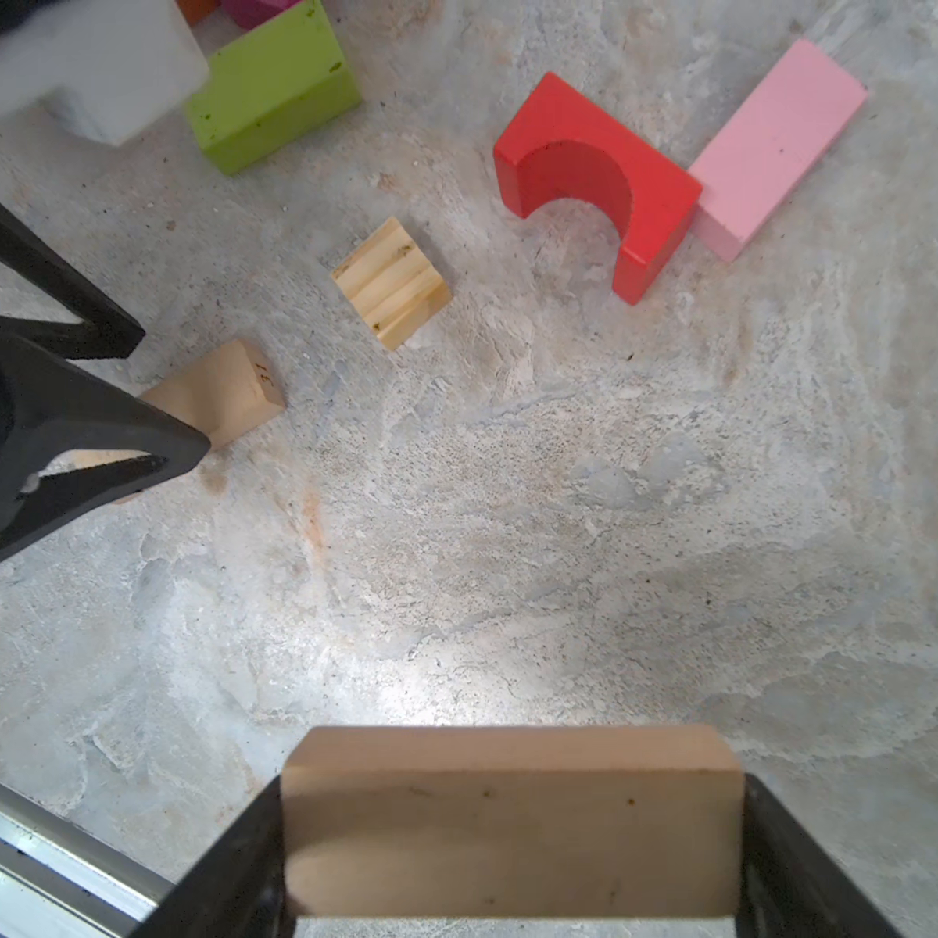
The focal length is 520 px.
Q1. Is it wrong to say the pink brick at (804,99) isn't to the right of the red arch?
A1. yes

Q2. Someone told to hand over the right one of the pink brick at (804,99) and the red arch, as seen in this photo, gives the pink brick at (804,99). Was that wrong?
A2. no

